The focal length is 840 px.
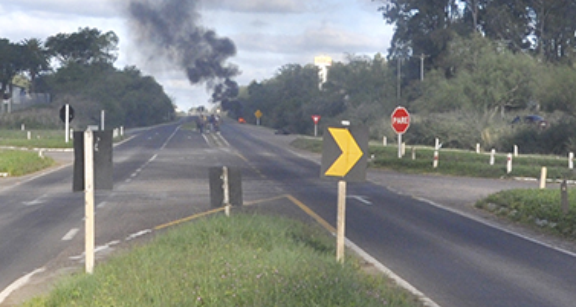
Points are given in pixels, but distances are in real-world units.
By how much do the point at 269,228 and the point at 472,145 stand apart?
45.4m

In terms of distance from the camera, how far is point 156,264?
10.3 meters

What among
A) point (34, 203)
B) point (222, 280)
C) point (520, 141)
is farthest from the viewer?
point (520, 141)

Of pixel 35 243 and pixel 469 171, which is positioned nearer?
pixel 35 243

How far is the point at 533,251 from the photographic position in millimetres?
14724

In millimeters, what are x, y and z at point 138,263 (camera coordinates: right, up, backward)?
(-1892, -1391, -10611)

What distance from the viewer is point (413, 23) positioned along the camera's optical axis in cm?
7651

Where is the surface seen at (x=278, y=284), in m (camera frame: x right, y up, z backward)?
(-0.09, -1.32, -8.38)

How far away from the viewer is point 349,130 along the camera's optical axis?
11.3m

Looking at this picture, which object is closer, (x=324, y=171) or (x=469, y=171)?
(x=324, y=171)

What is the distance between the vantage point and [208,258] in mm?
10572

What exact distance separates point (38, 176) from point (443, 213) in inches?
682

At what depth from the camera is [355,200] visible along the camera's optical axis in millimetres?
24054

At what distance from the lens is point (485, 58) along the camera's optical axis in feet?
206

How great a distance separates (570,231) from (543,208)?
2319 mm

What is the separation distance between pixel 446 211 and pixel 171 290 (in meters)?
14.2

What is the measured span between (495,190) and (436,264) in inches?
647

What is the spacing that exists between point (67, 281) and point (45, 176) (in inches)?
925

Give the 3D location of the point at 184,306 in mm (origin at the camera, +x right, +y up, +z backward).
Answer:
(-959, -1412, -7747)

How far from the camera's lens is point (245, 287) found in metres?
8.37

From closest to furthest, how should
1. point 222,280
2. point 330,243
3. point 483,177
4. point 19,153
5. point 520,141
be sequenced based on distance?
point 222,280, point 330,243, point 483,177, point 19,153, point 520,141

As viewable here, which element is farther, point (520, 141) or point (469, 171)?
point (520, 141)

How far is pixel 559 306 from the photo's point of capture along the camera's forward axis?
987 cm
